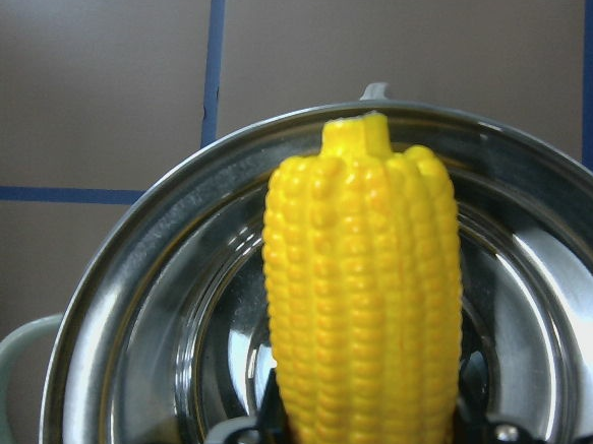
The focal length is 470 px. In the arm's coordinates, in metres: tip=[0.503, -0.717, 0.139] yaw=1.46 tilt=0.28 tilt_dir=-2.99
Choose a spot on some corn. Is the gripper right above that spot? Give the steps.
Corn: pixel (360, 234)
Where the gripper would land: (362, 393)
Gap right in the picture ~ 0.002 m
Gap up in the picture ~ 0.047 m
Picture right, in the arm's axes = (cos(yaw), sin(yaw)) = (cos(1.46), sin(1.46)) = (0.111, 0.994)
Picture up, in the arm's axes = (-sin(yaw), cos(yaw)) = (-0.994, 0.111)
Move = gap right * picture right + gap up * picture up = 0.002 * (0.111, 0.994) + 0.047 * (-0.994, 0.111) = (-0.046, 0.007) m
Target = tip + move = (0.503, -0.717) + (-0.046, 0.007) = (0.457, -0.710) m
Length of the move = sqrt((-0.046)**2 + 0.007**2) = 0.047 m
Lined up (within 0.02 m)? 0.047 >= 0.02, so no
